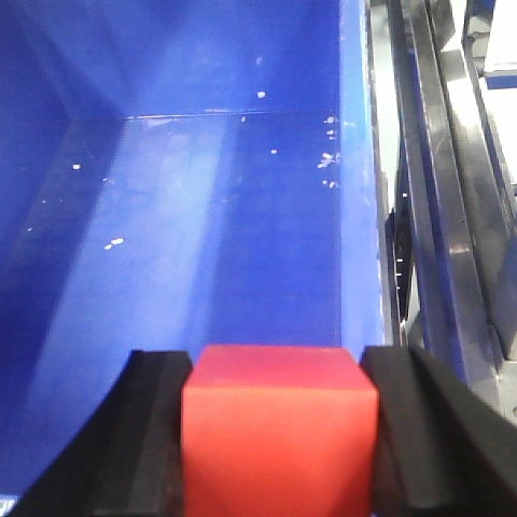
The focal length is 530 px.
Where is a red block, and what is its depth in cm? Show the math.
Position in the image: (280, 420)
Opposite edges: (182, 431), (376, 431)
Span in pixels = 376 - 182 = 194 px
True span ≈ 3.1 cm
Distance = focal length × true span / span in pixels = 530 × 3.1 / 194 = 8.5 cm
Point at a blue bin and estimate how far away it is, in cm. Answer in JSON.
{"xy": [153, 175], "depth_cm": 56.2}
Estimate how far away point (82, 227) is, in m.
0.52
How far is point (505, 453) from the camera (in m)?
0.07
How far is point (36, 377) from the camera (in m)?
0.43
